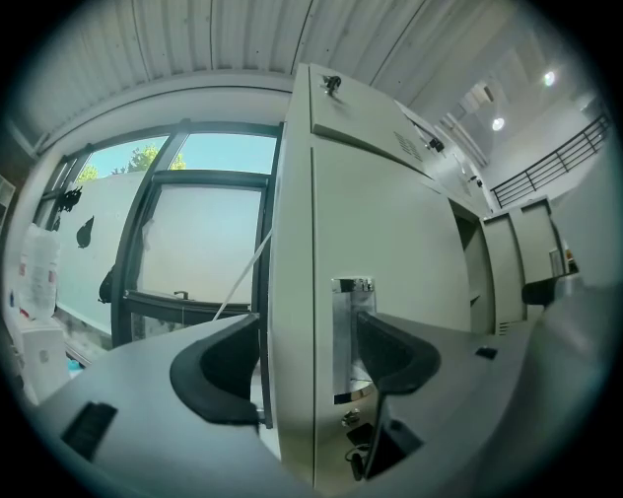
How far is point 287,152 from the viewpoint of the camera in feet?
0.467

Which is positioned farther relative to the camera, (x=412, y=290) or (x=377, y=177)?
(x=377, y=177)

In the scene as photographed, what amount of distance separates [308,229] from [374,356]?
0.329 feet

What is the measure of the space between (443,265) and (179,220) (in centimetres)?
116.3

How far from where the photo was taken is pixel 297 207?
0.127 metres

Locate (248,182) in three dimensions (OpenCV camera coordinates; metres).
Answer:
(-0.418, -0.441, 0.900)

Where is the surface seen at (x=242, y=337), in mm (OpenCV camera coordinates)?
(-35, 45, 65)

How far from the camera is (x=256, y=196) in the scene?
94.5cm

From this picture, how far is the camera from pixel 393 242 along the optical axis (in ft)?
0.486

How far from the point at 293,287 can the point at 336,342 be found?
5.8 centimetres

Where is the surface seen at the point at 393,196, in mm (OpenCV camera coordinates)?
(105, -66, 170)

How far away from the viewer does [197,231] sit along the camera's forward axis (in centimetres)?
75.7

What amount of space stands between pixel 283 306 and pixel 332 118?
0.249 m

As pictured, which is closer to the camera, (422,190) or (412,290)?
(412,290)

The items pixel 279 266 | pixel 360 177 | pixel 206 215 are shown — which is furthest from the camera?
pixel 206 215

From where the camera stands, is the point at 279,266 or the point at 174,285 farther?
the point at 174,285

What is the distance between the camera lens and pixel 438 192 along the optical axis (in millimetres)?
222

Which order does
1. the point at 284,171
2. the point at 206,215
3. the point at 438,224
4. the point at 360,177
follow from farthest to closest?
1. the point at 206,215
2. the point at 438,224
3. the point at 360,177
4. the point at 284,171

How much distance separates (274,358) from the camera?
91 mm

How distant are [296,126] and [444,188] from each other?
1.032 feet

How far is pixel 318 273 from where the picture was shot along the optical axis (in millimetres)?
116

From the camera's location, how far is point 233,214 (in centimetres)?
85.9

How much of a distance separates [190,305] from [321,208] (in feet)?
2.771
